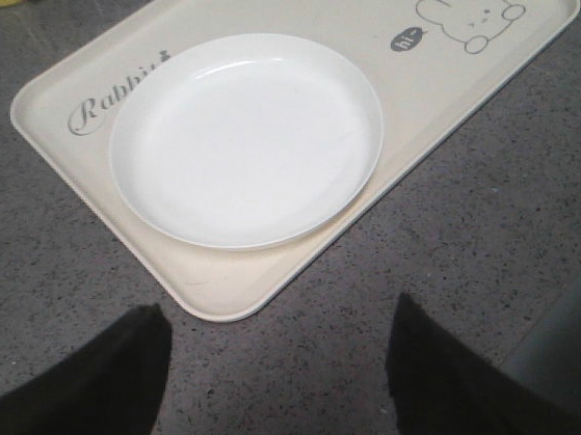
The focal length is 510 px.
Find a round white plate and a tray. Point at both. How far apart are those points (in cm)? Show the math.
Round white plate: pixel (247, 140), depth ≈ 35.6 cm
Tray: pixel (431, 57), depth ≈ 38.2 cm
Difference in the image plane ≈ 15.1 cm
Depth difference = 38.2 - 35.6 = 2.6 cm
Straight-line distance = √(difference in the image plane² + depth difference²) = √(15.1² + 2.6²) = 15.3 cm
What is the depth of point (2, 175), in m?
0.372
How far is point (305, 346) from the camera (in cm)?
28.3
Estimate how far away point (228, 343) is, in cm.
28.9
